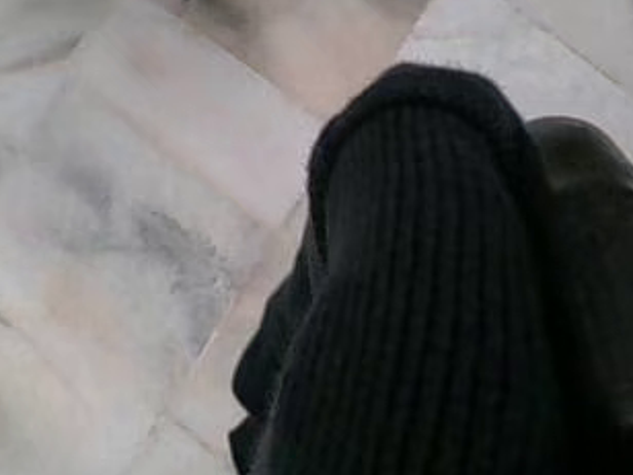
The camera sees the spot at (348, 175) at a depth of 2.7 inches.
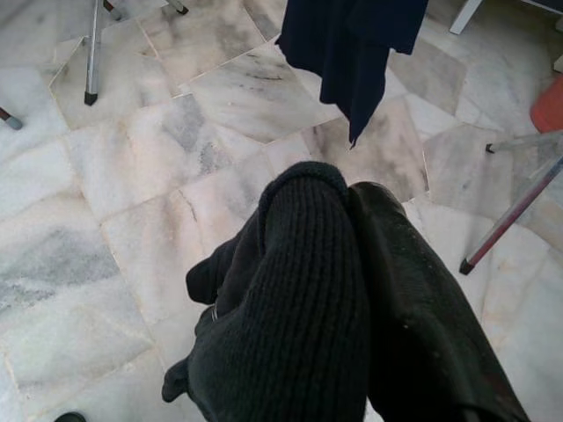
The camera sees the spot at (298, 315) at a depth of 2.3 inches.
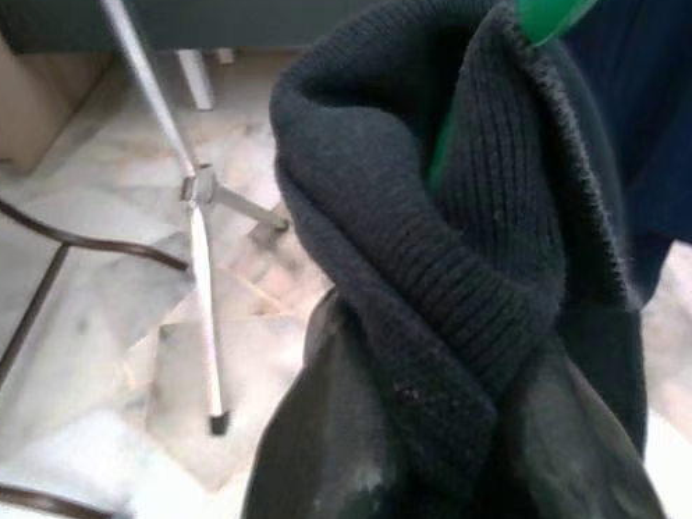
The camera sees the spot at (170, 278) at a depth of 42.2 inches.
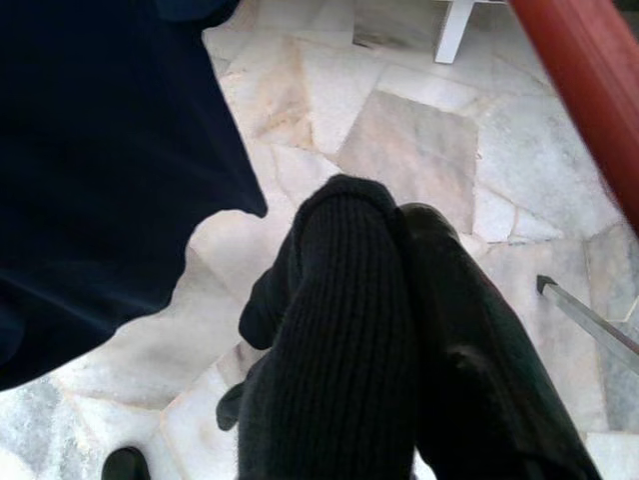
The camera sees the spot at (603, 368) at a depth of 26.7 inches.
